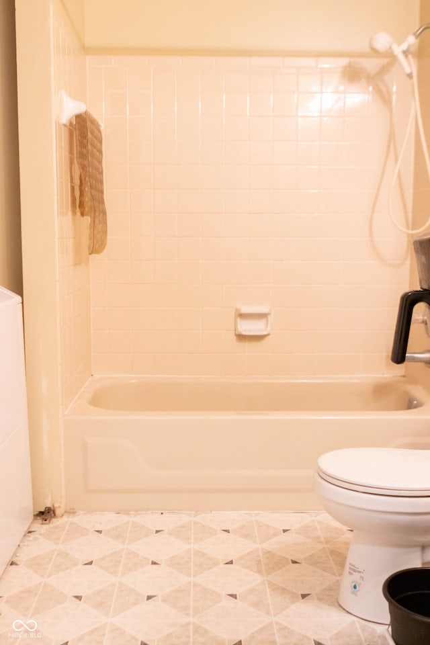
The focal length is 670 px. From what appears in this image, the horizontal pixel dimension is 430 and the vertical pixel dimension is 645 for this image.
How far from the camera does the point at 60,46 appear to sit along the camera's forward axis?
2.61 metres

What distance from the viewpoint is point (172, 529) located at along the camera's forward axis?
2559 mm

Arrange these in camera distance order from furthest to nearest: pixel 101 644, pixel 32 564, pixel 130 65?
1. pixel 130 65
2. pixel 32 564
3. pixel 101 644

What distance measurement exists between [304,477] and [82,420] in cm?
93

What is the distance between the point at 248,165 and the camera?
3.28m

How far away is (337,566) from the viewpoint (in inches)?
89.8

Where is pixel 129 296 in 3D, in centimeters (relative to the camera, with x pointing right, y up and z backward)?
(-43, 13, -333)

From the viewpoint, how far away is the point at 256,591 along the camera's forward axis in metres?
2.12

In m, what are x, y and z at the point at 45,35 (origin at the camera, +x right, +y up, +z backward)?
(-0.62, 1.05, -2.44)

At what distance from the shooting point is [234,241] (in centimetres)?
331

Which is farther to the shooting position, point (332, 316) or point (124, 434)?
point (332, 316)

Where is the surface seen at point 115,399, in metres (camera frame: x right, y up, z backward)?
(-0.49, -0.37, -3.25)

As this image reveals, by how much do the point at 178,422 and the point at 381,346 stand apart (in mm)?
1231

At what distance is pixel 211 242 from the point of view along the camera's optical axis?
130 inches

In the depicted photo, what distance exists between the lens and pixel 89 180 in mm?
2826

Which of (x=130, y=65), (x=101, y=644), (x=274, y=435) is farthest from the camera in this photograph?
(x=130, y=65)

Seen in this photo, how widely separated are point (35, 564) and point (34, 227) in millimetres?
1212

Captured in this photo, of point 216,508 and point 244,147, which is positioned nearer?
point 216,508

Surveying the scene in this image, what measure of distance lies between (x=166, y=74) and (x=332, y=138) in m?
0.86

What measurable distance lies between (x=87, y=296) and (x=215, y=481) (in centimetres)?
113

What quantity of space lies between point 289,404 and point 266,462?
1.97ft

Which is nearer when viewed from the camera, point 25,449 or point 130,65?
point 25,449

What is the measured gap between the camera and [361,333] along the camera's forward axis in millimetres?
3367
